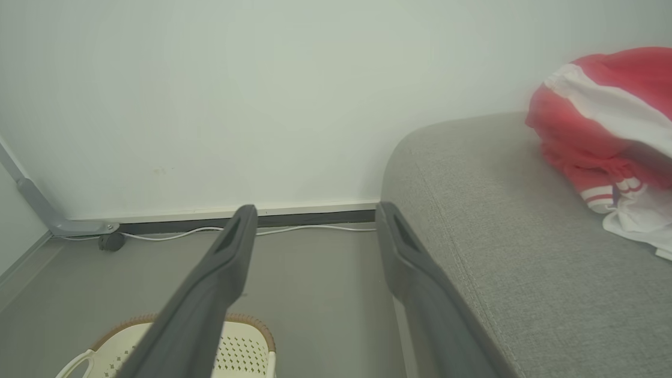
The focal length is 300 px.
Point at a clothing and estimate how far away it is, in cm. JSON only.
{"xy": [618, 101], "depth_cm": 20.6}
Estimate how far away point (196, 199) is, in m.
0.846
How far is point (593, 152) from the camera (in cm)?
23.0
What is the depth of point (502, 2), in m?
0.526
